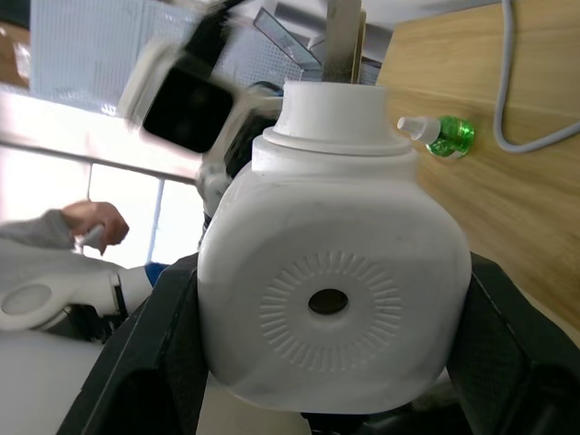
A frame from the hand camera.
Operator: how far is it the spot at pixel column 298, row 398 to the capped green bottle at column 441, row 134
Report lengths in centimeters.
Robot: Approximately 35.1 cm.
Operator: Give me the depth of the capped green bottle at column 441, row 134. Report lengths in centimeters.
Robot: 37.2 cm from the camera.
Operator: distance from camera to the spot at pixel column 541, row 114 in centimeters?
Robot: Approximately 30.0 cm.
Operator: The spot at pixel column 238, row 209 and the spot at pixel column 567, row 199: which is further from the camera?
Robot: The spot at pixel column 567, row 199 is deeper.
